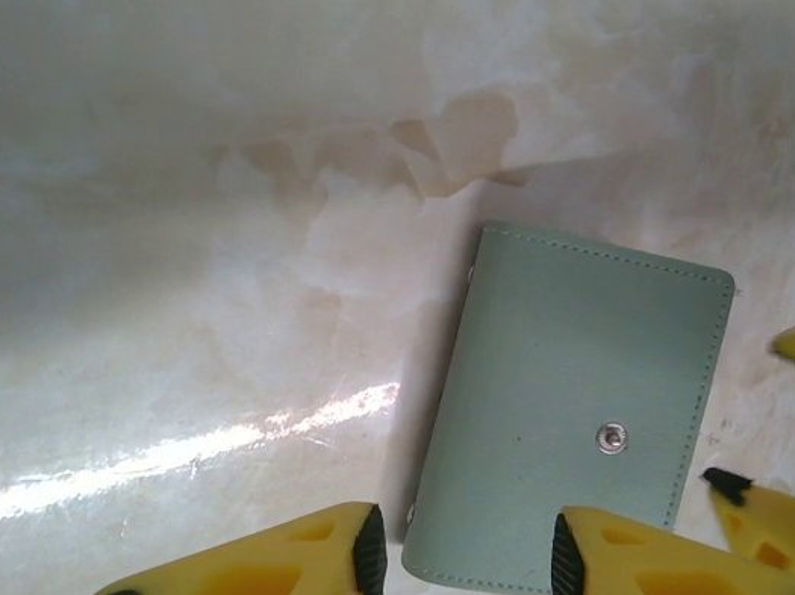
Operator: A puck slides from the metal snap stud at (611,436) horizontally toward the right border of the image. Will it go over the image's central vertical line? Return JSON.
Robot: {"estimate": "no"}
Operator: Seen from the camera, would moving rightward make the gripper's sideways miss of the metal snap stud at (611,436) worse? Return JSON.
Robot: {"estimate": "no"}
